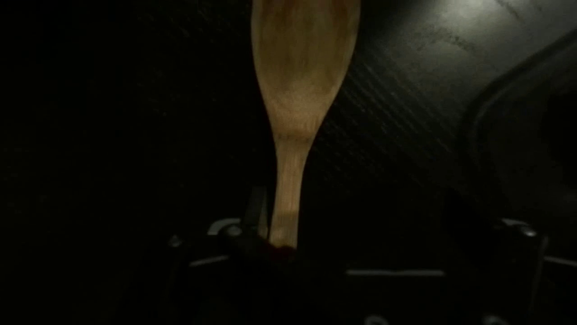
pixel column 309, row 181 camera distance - 18.0 centimetres.
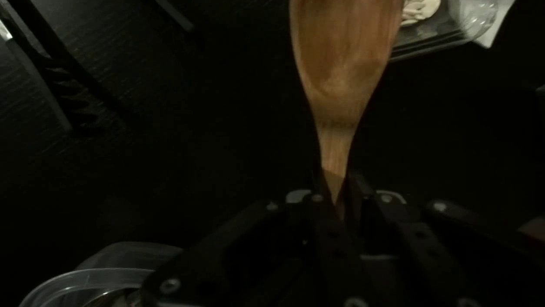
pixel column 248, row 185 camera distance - 33.2 centimetres.
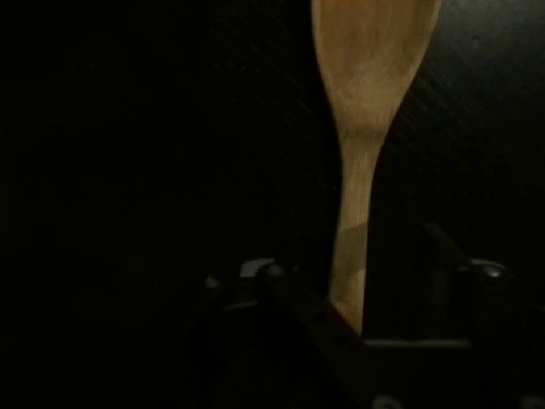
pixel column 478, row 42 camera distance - 16.7 centimetres.
